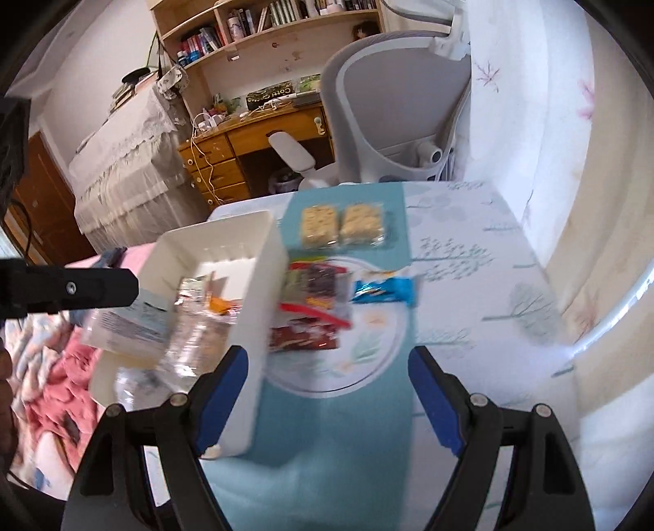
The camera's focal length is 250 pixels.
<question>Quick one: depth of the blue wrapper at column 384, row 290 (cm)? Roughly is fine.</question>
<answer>30 centimeters.</answer>
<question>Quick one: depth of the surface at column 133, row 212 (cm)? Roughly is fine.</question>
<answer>129 centimeters.</answer>
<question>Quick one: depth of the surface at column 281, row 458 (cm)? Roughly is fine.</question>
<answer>21 centimeters.</answer>
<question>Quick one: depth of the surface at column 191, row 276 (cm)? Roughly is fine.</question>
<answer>42 centimeters.</answer>
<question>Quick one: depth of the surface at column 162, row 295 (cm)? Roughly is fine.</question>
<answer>38 centimeters.</answer>
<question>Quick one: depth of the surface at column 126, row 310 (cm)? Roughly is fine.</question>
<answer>27 centimeters.</answer>
